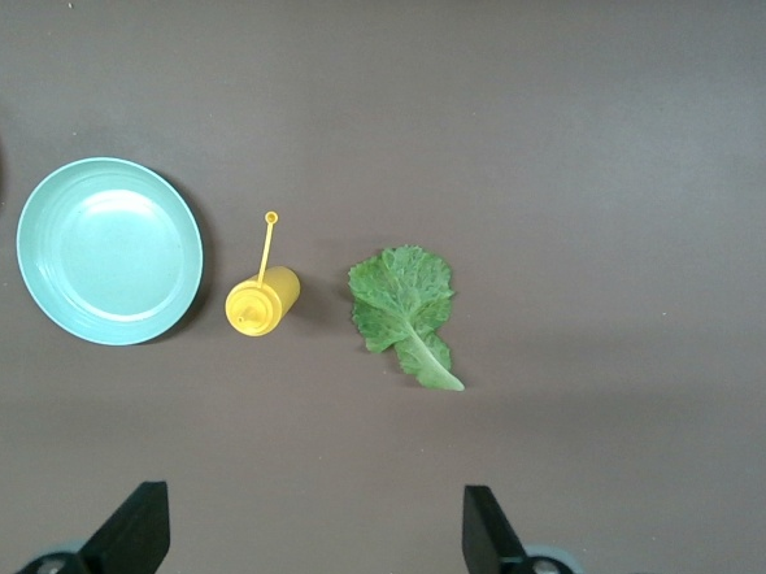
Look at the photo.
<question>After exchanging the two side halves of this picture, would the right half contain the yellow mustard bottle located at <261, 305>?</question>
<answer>Yes</answer>
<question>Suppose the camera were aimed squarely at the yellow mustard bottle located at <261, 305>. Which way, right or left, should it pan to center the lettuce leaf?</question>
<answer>Right</answer>
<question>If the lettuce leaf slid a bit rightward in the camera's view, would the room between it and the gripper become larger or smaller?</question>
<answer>Larger</answer>
